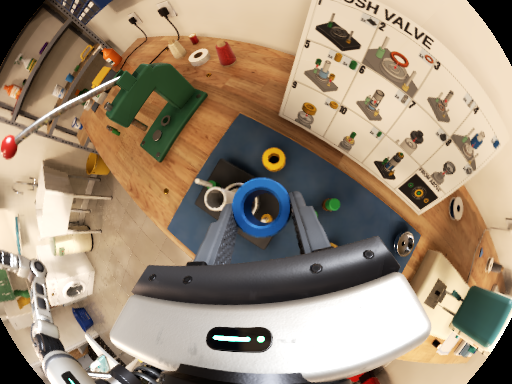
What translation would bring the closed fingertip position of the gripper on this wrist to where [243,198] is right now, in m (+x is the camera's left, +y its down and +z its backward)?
(0.017, -0.008, 0.012)

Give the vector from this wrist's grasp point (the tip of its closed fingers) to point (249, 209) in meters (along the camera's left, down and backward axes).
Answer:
(0.013, 0.003, -0.013)

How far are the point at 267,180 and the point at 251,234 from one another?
4.5 cm

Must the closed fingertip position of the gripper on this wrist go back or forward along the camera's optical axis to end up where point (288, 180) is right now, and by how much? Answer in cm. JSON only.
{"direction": "forward", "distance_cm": 18.1}

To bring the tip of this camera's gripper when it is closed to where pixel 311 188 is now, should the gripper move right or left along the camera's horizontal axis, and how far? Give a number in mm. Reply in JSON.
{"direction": "right", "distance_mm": 102}

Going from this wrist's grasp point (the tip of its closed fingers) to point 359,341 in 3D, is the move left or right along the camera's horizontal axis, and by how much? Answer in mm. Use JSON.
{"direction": "right", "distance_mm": 19}

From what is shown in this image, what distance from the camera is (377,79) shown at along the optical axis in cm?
18.3

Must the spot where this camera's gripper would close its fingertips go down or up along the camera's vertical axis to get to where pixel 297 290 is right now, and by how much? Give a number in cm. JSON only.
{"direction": "down", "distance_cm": 1.8}

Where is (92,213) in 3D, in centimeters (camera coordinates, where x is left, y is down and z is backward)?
(217.7, 28.6, -153.7)

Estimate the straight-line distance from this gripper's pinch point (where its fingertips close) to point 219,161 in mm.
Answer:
214

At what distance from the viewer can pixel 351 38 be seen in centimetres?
15.8

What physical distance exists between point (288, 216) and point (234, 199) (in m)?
0.05

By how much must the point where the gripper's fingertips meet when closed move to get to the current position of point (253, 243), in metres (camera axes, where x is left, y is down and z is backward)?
(0.011, 0.082, -0.159)

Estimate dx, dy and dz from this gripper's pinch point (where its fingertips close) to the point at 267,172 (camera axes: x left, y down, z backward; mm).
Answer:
(-17, -53, -189)

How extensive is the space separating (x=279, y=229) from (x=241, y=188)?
45 millimetres

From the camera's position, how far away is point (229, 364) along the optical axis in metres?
0.03

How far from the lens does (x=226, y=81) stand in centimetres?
39.4

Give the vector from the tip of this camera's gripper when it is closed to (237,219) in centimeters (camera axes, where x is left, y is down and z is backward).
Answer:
(2.1, 0.9, 1.4)

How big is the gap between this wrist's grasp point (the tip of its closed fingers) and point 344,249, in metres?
0.10

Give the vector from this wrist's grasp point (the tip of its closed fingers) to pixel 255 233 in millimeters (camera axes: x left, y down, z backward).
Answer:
(7, 19, 17)
